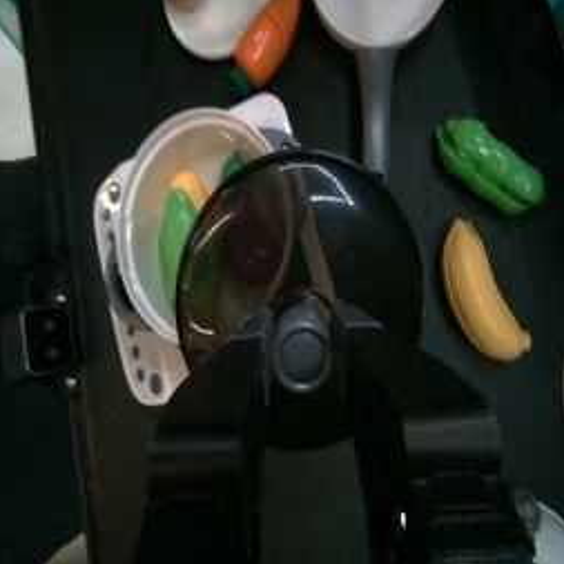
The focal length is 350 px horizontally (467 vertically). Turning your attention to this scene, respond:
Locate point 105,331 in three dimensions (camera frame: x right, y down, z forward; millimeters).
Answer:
(-179, 37, 356)

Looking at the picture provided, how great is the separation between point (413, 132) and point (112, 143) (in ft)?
1.000

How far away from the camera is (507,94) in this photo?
1.026ft

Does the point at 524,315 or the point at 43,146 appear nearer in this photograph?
the point at 524,315

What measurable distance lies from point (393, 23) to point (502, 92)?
11.0 centimetres

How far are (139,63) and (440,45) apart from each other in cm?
30.5

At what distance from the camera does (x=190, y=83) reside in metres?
0.362

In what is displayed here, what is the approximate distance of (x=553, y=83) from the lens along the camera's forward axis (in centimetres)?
31.0

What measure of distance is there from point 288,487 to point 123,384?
17.8 centimetres

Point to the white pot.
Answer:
(159, 201)

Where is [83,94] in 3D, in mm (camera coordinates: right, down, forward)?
(-216, -153, 378)

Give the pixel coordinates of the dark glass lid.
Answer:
(308,230)

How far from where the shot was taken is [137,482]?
1.108 feet

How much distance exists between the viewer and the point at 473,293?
280 millimetres

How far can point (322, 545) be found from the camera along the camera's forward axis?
1.028ft

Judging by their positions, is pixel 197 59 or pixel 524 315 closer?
pixel 524 315

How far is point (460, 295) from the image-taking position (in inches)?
11.28

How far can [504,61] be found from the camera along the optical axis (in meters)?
0.316
